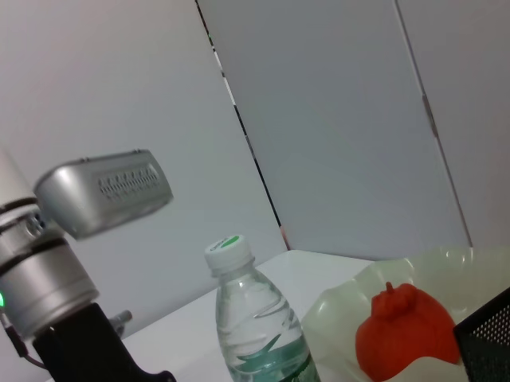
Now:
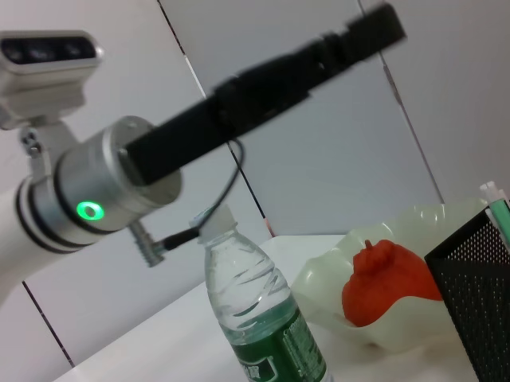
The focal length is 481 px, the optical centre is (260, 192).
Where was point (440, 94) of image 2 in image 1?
[480, 132]
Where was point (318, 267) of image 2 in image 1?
[333, 300]
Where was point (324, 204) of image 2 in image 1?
[345, 226]
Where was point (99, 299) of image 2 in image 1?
[108, 297]
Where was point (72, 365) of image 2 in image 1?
hidden
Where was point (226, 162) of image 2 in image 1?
[249, 171]
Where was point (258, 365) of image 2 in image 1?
out of view
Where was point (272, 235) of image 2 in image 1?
[287, 247]
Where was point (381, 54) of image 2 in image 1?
[421, 82]
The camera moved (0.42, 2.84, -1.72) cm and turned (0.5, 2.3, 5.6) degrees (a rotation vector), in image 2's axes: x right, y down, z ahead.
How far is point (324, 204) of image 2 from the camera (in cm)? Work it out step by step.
In image 1: (345, 226)
Lens distortion: small
With the camera's turn undone = (345, 226) rotated by (-0.5, -2.3, -5.6) degrees = (328, 223)
Disparity in y = 223 − 204 = 19 px
Pixels from centre = 223 − 192 = 31 px
Depth = (focal length × move down − pixels from centre × move ahead) ÷ disparity = (481 × 2.84 − 31 × (-1.72)) ÷ 19 = (1366.04 − (-53.32)) ÷ 19 = 1419.36 ÷ 19 = 74.7 cm
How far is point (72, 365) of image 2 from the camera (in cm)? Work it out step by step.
In image 1: hidden, so can't triangulate
Estimated depth ≈ 77.4 cm
